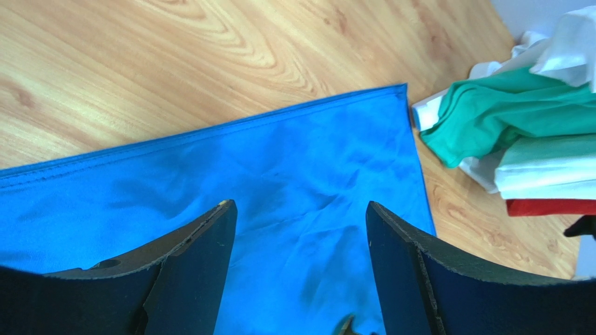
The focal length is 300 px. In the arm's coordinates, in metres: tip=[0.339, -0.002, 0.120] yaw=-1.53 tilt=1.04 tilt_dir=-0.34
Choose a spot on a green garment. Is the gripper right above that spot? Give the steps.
Green garment: at (553, 113)
Where the gripper would land: (225, 199)
Offset right in the image ≈ 0.342 m
Offset up in the image ≈ 0.099 m
Image right, in the arm's axes = (cos(yaw), sin(yaw)) = (cos(-1.53), sin(-1.53)) = (0.041, -0.999)
Image up, in the arm's axes = (-sin(yaw), cos(yaw)) = (0.999, 0.041)
Move = offset right * image right + offset up * image up = 0.342 * (0.041, -0.999) + 0.099 * (0.999, 0.041) = (0.113, -0.338) m
New position = tip + move = (0.339, -0.002) + (0.113, -0.338) = (0.452, -0.340) m
Distance to move = sqrt(0.113^2 + (-0.338)^2) = 0.356 m
Lined up (within 0.02 m)? 0.356 >= 0.02, so no
